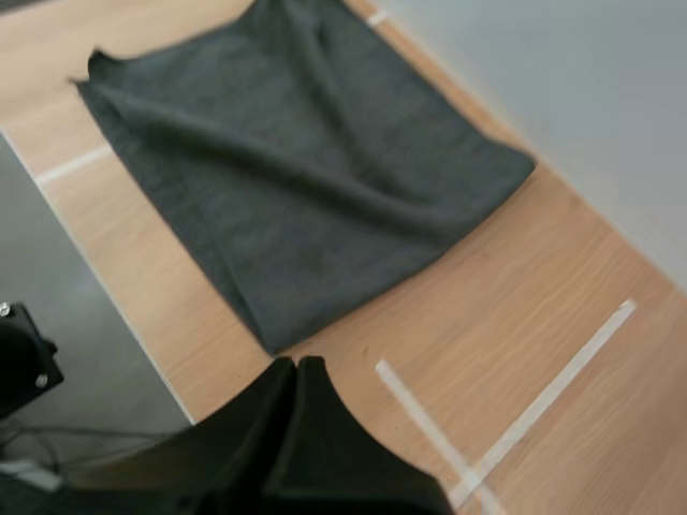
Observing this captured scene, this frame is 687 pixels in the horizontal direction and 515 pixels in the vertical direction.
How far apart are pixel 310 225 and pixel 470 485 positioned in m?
0.283

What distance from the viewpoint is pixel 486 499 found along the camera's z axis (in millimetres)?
350

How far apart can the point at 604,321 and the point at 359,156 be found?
327 millimetres

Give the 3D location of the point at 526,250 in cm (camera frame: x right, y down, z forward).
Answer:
(20.3, -1.2, 47.2)

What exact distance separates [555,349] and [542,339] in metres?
0.016

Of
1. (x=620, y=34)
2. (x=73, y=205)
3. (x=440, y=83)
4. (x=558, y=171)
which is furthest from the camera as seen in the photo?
(x=440, y=83)

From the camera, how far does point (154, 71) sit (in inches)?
19.95

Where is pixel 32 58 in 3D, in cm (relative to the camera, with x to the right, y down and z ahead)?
(-37.4, -24.1, 49.0)

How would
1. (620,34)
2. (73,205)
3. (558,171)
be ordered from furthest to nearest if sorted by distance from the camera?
(558,171)
(73,205)
(620,34)

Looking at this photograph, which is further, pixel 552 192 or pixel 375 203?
pixel 552 192

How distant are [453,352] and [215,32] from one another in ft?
1.659

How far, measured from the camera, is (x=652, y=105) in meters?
0.362

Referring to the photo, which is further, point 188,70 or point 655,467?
point 188,70

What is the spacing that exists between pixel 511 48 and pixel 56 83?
51.1 centimetres

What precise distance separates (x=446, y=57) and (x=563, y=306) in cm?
33.1

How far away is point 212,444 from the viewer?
65mm

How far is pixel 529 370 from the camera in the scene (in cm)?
40.8

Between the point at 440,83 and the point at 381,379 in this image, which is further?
the point at 440,83

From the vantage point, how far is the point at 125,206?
42.0 centimetres

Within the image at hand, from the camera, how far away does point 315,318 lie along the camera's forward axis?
1.288 ft

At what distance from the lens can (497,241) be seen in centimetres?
47.2

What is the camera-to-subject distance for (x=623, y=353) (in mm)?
431

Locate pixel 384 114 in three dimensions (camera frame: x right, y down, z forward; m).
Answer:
(0.047, -0.187, 0.526)
